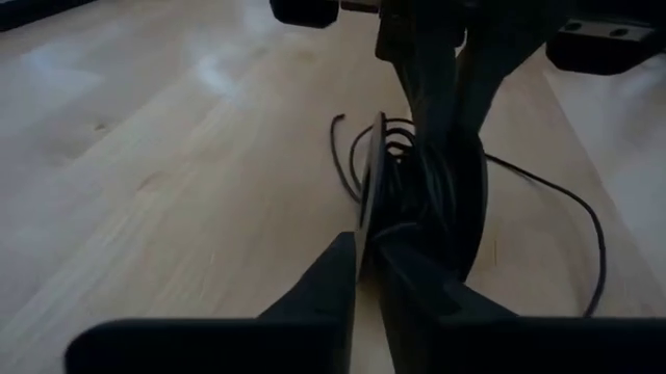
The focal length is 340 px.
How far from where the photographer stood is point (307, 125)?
232mm

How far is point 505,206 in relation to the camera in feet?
0.634

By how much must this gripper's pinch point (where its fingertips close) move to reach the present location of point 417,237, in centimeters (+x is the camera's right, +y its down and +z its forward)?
(1.9, -0.2, 1.0)

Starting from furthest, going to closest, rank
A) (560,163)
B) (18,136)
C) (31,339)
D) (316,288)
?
(560,163) > (18,136) > (31,339) > (316,288)

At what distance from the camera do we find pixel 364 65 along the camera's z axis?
30.9cm

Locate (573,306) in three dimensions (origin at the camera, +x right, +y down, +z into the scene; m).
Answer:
(0.108, 0.053, 0.150)

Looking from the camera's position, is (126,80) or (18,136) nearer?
(18,136)

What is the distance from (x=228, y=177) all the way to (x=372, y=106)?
0.416 ft

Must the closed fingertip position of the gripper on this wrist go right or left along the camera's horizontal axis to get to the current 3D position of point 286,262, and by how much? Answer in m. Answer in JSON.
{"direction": "left", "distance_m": 0.032}

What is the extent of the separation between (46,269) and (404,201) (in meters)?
0.148

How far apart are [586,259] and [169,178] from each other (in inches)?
8.79

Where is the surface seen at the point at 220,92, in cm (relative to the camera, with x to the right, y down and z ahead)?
(-8.6, -7.2, 25.0)

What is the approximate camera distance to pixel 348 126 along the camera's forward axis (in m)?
0.236

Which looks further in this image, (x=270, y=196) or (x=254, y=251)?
(x=270, y=196)

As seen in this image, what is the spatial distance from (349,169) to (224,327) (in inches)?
6.72

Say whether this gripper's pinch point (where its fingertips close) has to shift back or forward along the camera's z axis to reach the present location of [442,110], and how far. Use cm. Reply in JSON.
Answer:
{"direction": "forward", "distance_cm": 2.7}

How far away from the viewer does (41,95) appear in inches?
8.84

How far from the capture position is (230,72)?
274 mm

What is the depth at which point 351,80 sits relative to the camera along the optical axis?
28.6 centimetres

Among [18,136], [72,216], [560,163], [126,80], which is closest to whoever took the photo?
[72,216]

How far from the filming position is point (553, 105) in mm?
289

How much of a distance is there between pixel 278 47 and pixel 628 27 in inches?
10.28

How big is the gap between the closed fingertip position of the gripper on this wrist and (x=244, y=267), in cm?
6.5

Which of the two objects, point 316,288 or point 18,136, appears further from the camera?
point 18,136

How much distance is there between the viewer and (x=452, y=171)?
13.1 cm

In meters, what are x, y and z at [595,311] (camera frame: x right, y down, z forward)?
(0.117, 0.055, 0.150)

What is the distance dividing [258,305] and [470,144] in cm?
10.7
